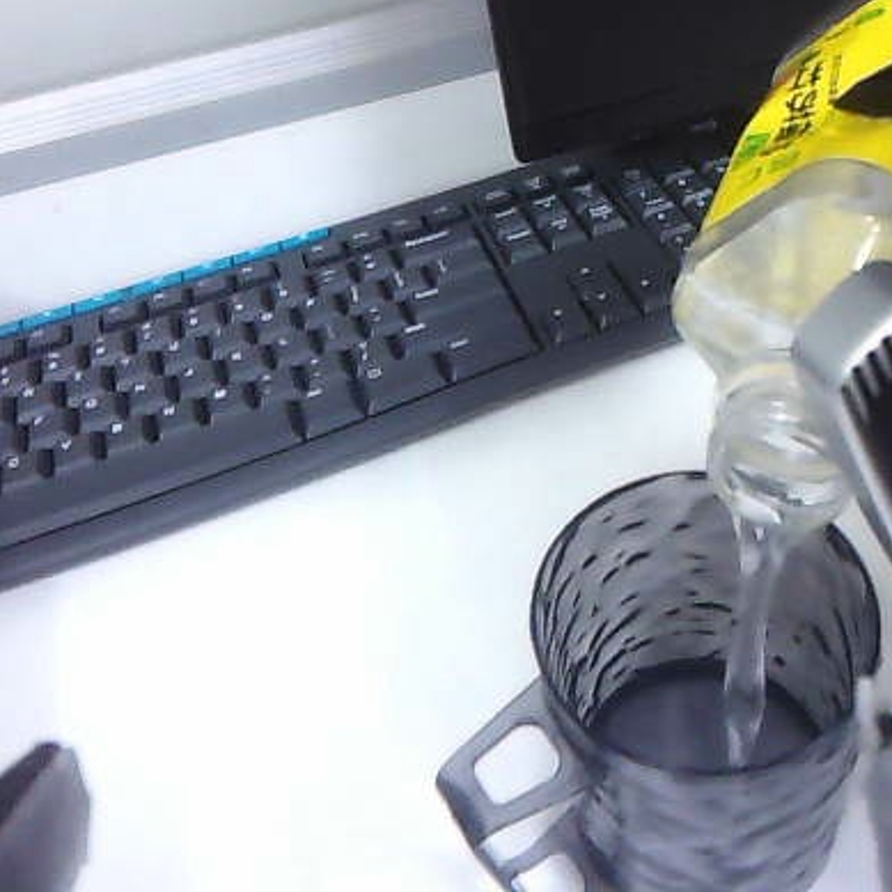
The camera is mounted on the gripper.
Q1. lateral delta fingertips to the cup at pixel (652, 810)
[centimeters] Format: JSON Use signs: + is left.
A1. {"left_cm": -2.6}

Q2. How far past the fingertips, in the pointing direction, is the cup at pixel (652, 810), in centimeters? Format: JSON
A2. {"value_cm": 8.2}

